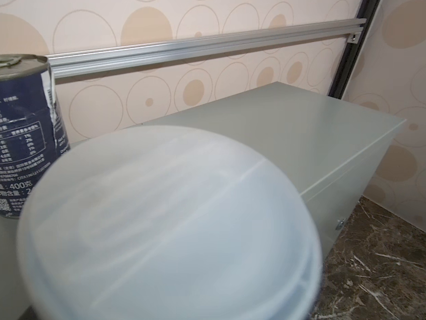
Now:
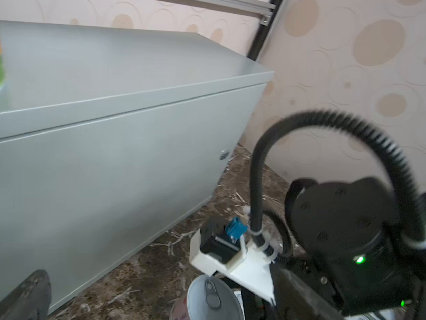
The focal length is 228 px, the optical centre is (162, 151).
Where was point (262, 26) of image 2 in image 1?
[350, 44]
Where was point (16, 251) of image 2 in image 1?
out of view
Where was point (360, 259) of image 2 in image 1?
moved
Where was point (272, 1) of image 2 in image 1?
[361, 15]
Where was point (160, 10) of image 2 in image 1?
[231, 65]
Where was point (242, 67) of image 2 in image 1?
[362, 127]
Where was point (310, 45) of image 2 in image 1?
out of view
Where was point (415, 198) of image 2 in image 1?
moved
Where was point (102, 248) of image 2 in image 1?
out of view
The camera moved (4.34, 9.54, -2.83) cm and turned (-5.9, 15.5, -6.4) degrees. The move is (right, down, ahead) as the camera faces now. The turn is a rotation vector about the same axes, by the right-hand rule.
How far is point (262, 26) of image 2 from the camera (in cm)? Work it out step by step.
Same point in image 1: (350, 44)
Lens distortion: small, but non-square pixels can throw off triangulation
Depth by eye ≈ 81.0 cm
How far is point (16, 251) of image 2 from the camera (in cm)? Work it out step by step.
Same point in image 1: out of view, so can't triangulate
Depth by eye ≈ 23.8 cm
